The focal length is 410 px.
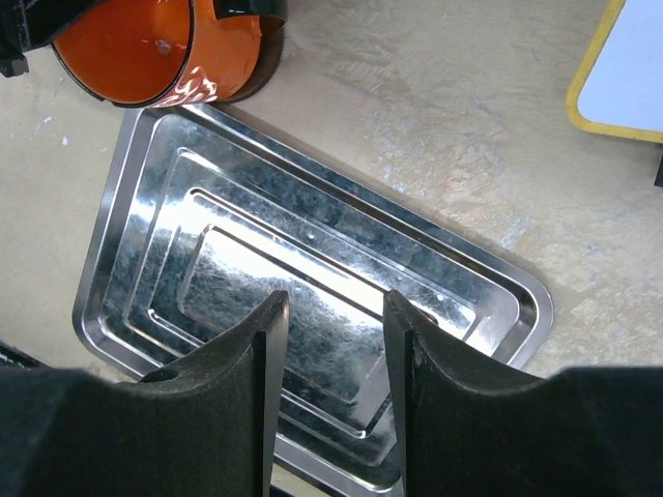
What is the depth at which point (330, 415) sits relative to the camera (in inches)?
13.83

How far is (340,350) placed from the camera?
0.332 m

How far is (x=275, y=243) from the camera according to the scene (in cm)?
31.9

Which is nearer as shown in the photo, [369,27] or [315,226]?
[369,27]

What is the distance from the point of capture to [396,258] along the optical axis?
30.1 centimetres

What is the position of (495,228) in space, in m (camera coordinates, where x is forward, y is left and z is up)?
(0.282, -0.109, 0.018)

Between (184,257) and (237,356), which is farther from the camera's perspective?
(184,257)

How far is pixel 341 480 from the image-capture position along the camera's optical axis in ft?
1.190

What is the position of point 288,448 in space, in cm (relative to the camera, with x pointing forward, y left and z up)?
(35.3, 4.4, -17.0)

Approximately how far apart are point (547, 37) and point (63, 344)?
48.2 cm

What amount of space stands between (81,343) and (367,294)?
0.275 m

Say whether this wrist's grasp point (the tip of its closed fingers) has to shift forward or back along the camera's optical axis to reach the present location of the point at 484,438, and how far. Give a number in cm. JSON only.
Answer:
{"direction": "back", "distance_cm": 9.6}

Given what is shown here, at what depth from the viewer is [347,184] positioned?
11.20 inches

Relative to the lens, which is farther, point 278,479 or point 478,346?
point 278,479

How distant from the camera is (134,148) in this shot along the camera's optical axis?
316 millimetres

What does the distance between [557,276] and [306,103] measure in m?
0.214

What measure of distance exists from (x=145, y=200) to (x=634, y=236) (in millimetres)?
362

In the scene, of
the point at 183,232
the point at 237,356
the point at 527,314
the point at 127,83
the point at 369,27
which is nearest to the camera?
the point at 237,356

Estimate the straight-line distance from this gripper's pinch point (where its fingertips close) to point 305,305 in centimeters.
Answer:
18.2

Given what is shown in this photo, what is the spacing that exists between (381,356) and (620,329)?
171 mm

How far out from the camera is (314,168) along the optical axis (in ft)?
0.940

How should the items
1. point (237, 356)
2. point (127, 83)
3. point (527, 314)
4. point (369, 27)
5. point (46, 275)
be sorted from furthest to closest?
point (46, 275), point (527, 314), point (369, 27), point (127, 83), point (237, 356)

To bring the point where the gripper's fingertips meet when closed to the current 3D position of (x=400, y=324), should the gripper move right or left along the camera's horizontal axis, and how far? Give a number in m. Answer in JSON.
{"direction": "right", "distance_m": 0.017}

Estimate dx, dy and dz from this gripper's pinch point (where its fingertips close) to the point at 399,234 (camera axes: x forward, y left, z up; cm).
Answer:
(14.6, -4.5, 3.0)

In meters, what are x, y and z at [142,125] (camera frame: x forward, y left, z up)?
(0.310, 0.150, 0.098)

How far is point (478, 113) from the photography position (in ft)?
0.869

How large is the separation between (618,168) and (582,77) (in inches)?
3.04
